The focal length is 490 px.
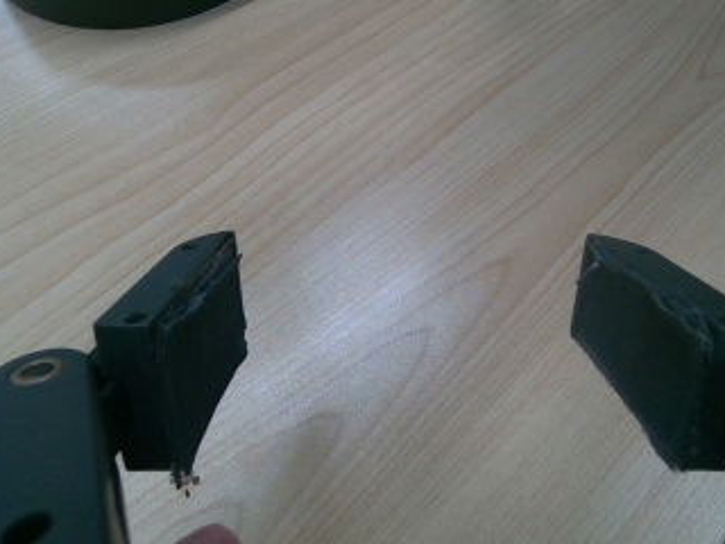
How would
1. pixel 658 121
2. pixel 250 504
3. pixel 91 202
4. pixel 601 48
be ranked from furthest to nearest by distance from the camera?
1. pixel 601 48
2. pixel 658 121
3. pixel 91 202
4. pixel 250 504

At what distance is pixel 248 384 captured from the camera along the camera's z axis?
155 millimetres

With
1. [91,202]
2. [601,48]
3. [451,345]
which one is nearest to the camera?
[451,345]

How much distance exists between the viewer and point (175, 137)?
0.657 feet

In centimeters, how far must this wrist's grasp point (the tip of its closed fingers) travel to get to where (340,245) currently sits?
7.2

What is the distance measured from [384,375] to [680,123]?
0.17 meters

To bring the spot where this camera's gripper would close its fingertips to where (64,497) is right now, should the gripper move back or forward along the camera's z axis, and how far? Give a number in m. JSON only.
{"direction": "back", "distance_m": 0.055}

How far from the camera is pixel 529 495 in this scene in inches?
5.53

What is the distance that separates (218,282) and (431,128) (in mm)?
136

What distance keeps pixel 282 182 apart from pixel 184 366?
11.9 cm

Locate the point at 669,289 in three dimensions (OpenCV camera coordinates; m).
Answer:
(0.052, 0.003, 0.081)

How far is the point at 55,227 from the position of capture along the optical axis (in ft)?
0.59

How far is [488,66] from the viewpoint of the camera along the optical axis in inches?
8.65

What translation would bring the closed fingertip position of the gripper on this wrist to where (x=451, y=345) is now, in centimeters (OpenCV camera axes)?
(2.1, 2.9, 5.3)

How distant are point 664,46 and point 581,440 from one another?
0.19 meters

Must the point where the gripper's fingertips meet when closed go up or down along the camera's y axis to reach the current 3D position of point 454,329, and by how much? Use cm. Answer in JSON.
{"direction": "down", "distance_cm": 2.4}

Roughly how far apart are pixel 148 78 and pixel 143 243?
84 millimetres

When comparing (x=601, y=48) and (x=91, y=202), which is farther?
(x=601, y=48)

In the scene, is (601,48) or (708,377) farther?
(601,48)

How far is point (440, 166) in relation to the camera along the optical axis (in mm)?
194

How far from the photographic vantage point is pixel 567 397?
0.15 metres

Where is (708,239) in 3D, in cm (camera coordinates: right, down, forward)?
(13.0, -1.2, 17.9)

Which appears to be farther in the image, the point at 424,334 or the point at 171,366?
the point at 424,334

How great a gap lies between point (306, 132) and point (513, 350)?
0.385 ft

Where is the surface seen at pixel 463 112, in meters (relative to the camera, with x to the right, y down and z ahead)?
(0.043, -0.068, 0.207)

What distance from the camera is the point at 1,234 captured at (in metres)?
0.18

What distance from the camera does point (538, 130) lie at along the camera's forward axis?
20.3 cm
